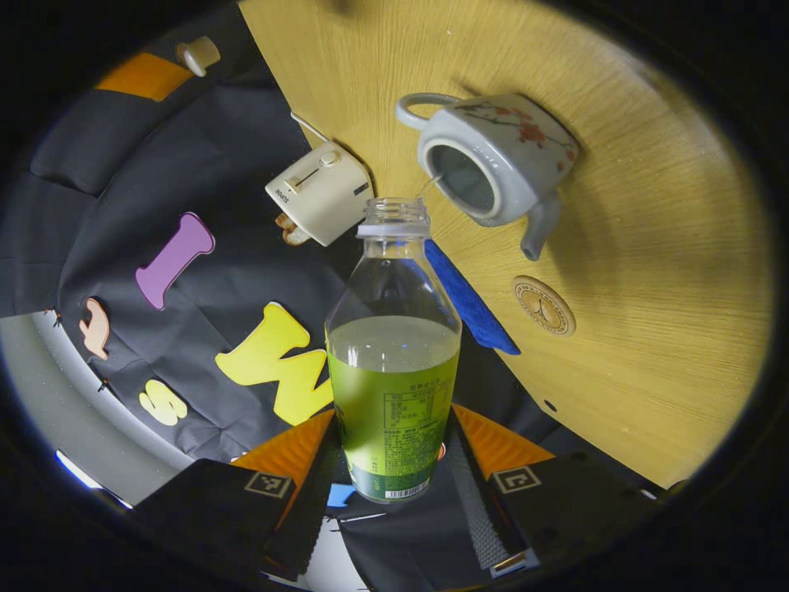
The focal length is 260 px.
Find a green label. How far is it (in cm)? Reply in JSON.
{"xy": [390, 404], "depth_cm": 9.0}
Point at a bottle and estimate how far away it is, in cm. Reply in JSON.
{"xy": [394, 326], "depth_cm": 9.3}
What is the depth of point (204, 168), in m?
0.455
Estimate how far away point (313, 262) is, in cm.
56.5
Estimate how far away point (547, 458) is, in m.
0.068
